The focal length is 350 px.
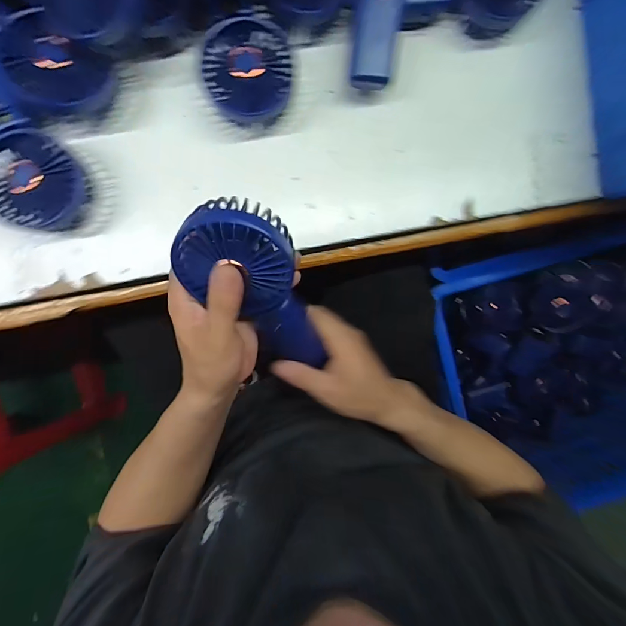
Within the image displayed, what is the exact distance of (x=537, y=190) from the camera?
369 mm

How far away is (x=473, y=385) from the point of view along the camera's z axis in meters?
0.717

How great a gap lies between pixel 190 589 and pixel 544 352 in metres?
0.668

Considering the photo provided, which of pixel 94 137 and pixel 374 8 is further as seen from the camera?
pixel 94 137

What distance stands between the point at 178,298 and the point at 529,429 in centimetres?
89.1

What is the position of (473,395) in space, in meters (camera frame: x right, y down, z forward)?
(0.333, 0.171, 0.724)

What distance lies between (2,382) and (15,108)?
1.078 m

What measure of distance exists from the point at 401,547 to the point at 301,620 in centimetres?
7.9

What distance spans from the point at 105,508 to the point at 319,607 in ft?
0.821

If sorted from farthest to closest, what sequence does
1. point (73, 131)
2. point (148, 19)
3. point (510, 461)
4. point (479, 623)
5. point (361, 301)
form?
point (361, 301)
point (510, 461)
point (73, 131)
point (148, 19)
point (479, 623)

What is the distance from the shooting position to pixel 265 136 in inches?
14.04

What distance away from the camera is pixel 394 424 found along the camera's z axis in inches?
13.95

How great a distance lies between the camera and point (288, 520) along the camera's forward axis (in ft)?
0.910

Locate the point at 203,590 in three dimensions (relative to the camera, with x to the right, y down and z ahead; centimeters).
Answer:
(-7.3, 18.6, 23.2)

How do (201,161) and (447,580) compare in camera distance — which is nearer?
(447,580)

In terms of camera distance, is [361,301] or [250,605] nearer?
[250,605]

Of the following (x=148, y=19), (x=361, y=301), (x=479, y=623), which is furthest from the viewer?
(x=361, y=301)

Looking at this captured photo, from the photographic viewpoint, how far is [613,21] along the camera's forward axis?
325mm

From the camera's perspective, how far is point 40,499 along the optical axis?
1.926 metres

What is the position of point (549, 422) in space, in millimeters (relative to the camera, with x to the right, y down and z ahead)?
(536, 249, 787)

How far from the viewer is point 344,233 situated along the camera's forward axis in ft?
1.195

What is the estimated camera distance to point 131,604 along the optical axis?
0.776 ft

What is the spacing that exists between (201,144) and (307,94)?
4.59 inches
